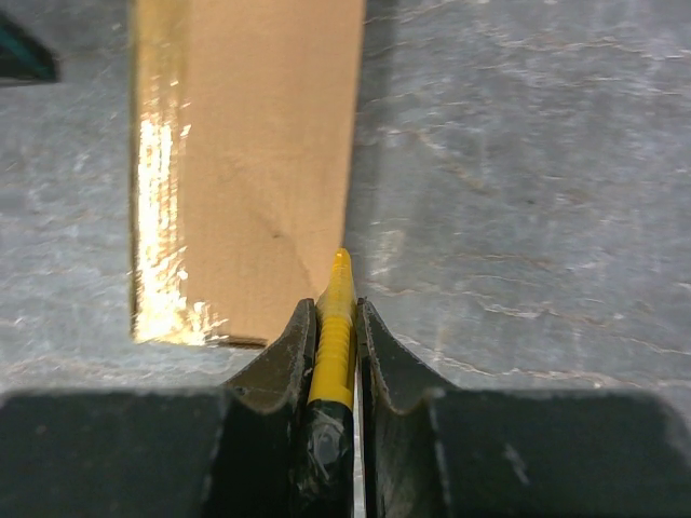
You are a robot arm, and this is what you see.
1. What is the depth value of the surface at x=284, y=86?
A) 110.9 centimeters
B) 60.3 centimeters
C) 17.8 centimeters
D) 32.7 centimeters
C
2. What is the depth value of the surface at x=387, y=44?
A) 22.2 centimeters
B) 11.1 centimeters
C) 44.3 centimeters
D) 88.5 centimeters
A
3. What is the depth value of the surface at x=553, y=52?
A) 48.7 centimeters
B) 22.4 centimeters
B
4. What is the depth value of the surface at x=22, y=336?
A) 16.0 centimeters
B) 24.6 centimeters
B
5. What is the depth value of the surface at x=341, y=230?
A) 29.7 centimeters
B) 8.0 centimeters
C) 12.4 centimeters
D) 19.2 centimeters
D
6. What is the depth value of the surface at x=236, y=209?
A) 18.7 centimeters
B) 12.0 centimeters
A
